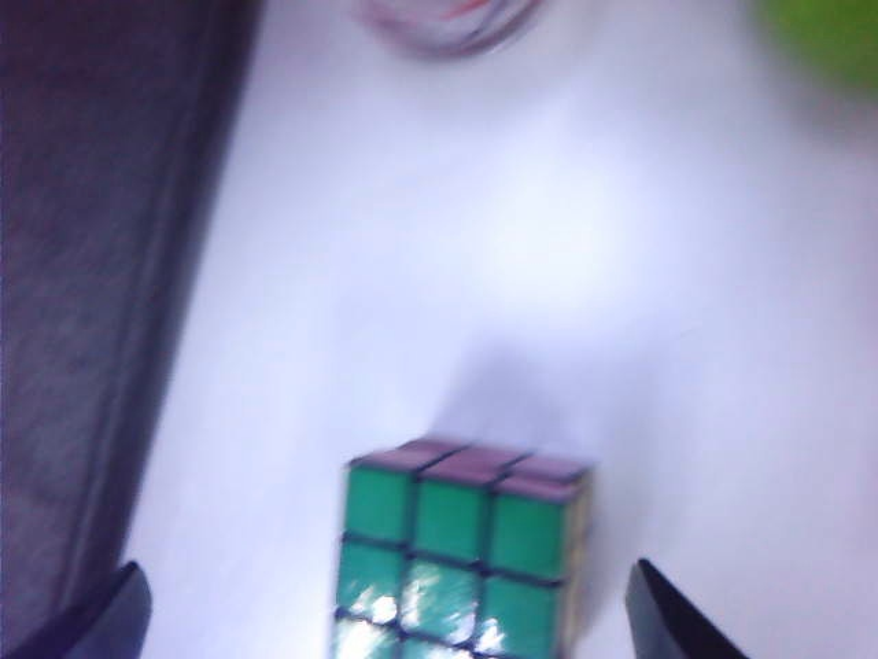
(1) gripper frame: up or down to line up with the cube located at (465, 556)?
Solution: down
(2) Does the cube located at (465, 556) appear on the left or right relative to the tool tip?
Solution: right
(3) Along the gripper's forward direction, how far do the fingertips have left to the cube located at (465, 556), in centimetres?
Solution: ~3.9 cm
